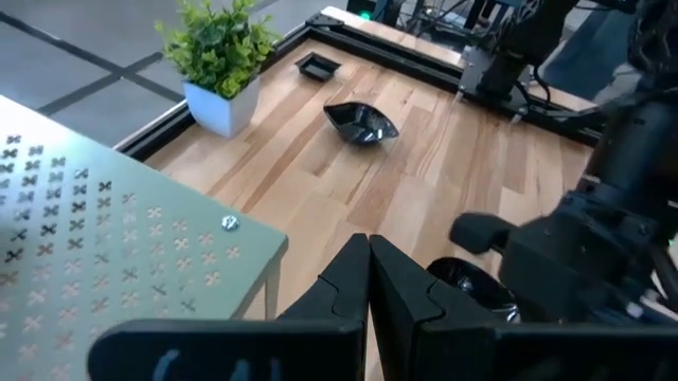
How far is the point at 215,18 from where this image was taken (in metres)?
0.350

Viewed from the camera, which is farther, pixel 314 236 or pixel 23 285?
pixel 314 236

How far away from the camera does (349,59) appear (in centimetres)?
64.7

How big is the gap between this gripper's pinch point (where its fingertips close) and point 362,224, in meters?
0.282

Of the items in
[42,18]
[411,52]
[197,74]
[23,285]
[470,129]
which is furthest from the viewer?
[42,18]

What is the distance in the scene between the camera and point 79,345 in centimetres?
13.0

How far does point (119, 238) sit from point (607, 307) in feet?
0.786

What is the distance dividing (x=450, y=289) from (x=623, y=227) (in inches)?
7.35

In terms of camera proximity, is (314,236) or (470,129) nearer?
(314,236)

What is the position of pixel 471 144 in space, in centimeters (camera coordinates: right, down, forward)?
(20.4, -7.7, 53.5)

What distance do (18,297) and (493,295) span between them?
1.123 ft

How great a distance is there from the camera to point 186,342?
0.112ft

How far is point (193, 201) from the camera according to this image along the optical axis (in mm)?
185

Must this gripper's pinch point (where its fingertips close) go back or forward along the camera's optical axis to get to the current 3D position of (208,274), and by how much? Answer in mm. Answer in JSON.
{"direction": "forward", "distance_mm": 49}

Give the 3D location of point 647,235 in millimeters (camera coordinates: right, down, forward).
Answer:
(169, 23, 187)

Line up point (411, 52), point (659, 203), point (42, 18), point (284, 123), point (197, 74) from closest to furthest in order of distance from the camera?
point (659, 203), point (197, 74), point (284, 123), point (411, 52), point (42, 18)

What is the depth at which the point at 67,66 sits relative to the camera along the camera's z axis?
1.872 metres

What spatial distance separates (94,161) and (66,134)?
29 mm

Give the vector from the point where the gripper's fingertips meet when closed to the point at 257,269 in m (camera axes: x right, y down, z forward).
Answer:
(-0.050, 0.018, 0.056)

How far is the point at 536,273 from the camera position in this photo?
18.5 cm

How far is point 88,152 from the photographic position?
19.4 cm

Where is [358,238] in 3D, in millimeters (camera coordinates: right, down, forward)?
(5, 13, 102)

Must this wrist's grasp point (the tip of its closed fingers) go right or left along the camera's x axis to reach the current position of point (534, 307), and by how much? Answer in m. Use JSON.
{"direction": "right", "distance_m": 0.098}

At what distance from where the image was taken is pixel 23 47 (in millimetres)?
1912

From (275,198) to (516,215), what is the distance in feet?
1.016

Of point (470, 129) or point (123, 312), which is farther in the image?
point (470, 129)

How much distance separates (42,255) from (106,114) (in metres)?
1.880
